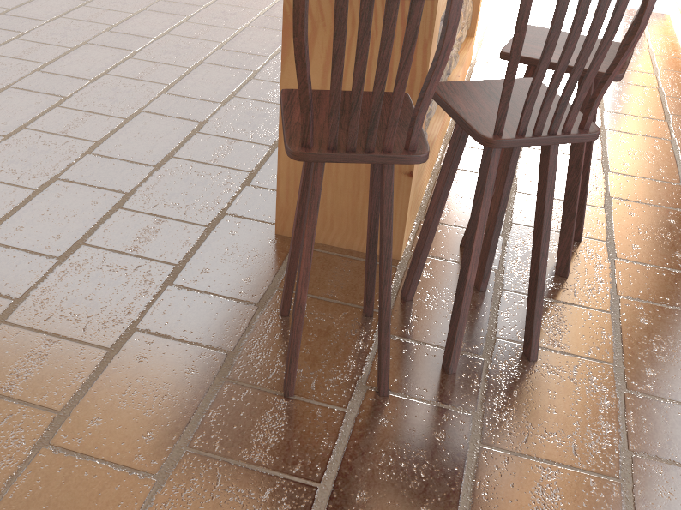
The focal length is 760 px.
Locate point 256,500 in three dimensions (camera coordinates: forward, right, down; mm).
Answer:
(2083, -228, 666)

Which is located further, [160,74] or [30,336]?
[160,74]

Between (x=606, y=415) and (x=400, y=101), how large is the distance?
1269 mm

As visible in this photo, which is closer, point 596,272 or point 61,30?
point 596,272

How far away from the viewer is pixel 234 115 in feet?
13.5

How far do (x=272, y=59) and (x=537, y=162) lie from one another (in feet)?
6.25

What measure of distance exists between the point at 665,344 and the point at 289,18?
1776 mm

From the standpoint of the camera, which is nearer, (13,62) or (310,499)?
(310,499)

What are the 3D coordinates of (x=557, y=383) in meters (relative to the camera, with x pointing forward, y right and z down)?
(2.56, 0.72, 0.43)

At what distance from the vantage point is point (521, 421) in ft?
7.89

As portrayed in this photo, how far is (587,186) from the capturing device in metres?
3.15

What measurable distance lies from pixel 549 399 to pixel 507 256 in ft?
2.68

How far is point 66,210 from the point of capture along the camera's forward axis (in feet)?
10.5

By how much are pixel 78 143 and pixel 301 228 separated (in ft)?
5.83

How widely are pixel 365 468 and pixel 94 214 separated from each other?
5.52 feet

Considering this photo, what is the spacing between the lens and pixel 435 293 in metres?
2.92

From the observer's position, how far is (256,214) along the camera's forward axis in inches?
130

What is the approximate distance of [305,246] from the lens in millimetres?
2176

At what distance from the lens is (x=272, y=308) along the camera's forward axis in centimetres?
277

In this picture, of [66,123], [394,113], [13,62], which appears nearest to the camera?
[394,113]

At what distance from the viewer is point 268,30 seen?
5345mm

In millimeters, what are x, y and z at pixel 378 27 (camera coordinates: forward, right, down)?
(2597, 131, -781)

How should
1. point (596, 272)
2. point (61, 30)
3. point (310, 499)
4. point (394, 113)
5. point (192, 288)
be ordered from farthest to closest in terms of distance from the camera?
point (61, 30), point (596, 272), point (192, 288), point (310, 499), point (394, 113)
